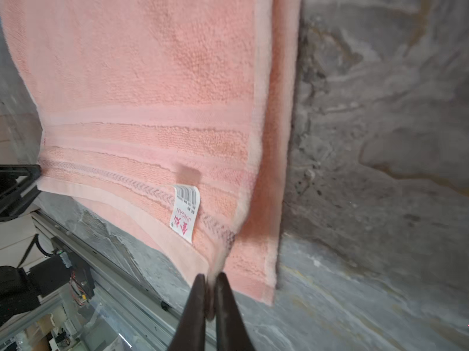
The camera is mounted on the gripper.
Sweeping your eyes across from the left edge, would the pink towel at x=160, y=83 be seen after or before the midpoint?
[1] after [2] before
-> [2] before
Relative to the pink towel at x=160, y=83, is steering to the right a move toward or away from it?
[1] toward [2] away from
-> [2] away from
